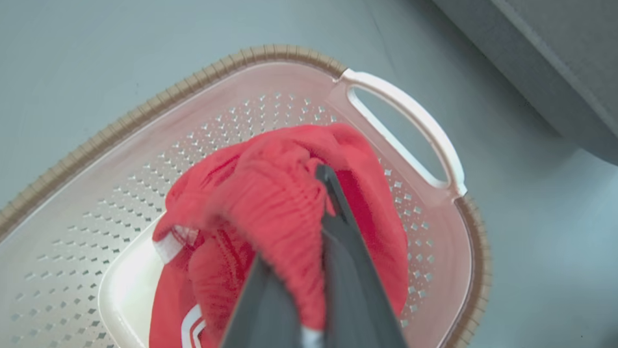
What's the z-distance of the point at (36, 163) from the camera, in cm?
about 33.2 cm
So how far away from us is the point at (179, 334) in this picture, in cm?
about 27.3 cm
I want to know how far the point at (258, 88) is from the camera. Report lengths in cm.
about 24.2 cm
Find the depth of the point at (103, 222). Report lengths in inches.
about 9.9 in
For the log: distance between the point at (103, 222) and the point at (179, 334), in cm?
about 11.1 cm
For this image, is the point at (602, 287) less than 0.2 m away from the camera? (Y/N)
N
